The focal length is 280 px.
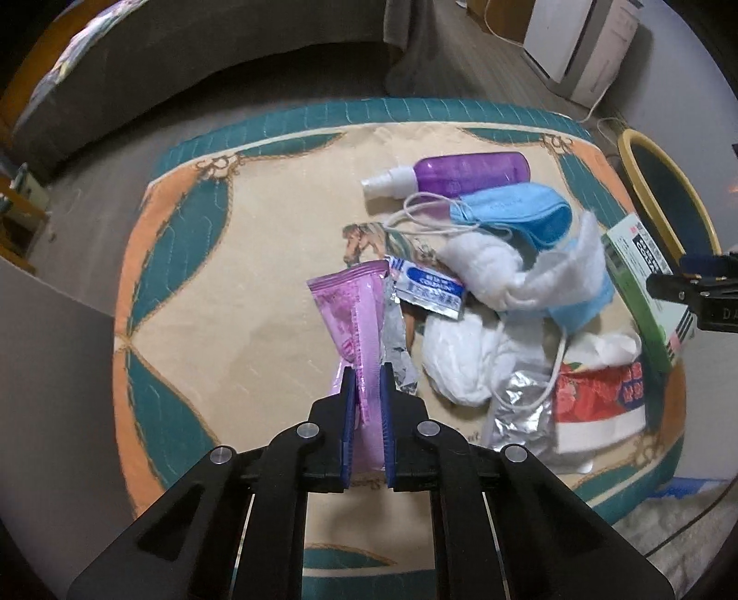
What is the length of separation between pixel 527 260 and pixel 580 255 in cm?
5.0

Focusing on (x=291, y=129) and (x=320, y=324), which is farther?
(x=291, y=129)

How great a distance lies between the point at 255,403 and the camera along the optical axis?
0.153m

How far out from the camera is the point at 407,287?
163 millimetres

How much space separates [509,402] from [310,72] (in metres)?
0.923

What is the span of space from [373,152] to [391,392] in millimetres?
188

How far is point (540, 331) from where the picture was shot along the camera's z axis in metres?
0.159

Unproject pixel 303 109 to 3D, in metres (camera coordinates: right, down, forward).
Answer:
(-0.063, -0.184, 0.218)

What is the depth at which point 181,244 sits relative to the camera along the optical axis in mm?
186

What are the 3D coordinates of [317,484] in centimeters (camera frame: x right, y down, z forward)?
(-1.4, 4.6, 6.2)

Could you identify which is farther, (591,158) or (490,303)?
(591,158)

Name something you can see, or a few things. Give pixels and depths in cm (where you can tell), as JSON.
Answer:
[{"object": "table", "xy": [207, 323], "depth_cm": 16.8}, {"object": "pink wrapper", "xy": [355, 323]}]

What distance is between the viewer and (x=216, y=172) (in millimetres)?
201

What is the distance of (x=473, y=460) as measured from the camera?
0.204 feet

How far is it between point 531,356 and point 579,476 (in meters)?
0.099

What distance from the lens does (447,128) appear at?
0.690 feet

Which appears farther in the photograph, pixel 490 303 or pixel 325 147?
pixel 325 147

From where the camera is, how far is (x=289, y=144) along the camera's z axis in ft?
0.676
